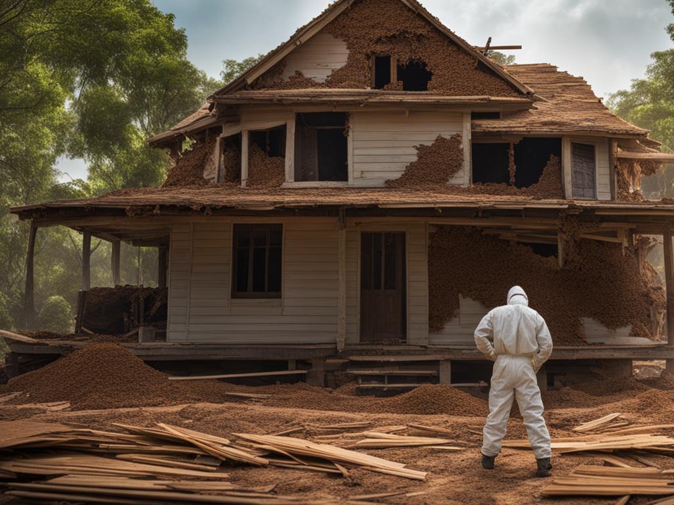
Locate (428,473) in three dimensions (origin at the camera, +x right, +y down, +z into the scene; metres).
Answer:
(0.96, 2.31, 6.95)

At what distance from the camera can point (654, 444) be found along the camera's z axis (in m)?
7.38

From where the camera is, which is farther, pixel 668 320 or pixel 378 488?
pixel 668 320

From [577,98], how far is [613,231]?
4852 millimetres

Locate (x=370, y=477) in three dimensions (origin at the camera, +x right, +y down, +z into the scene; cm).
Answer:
(34, 226, 671)

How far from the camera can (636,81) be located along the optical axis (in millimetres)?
48038

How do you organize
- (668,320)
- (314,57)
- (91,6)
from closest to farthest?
(668,320), (314,57), (91,6)

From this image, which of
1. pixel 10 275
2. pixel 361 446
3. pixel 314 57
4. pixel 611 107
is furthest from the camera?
pixel 611 107

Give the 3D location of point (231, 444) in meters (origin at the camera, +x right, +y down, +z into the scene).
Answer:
(-1.20, 2.18, 7.72)

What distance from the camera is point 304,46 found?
638 inches

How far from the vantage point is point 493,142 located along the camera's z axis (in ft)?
52.0

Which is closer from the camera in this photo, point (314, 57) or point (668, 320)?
point (668, 320)

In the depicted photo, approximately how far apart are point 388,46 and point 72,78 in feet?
69.9

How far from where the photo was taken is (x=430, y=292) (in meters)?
13.9

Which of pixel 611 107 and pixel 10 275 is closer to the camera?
pixel 10 275

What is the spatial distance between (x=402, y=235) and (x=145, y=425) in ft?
24.1

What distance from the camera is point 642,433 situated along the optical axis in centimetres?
824

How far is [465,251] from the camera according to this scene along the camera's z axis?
45.6 ft

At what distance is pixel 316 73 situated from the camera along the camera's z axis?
16.2m

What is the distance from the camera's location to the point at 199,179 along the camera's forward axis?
18.1 metres

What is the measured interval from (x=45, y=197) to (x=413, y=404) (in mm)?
32444

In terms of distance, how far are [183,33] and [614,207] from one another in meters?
27.5

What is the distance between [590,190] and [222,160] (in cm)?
910
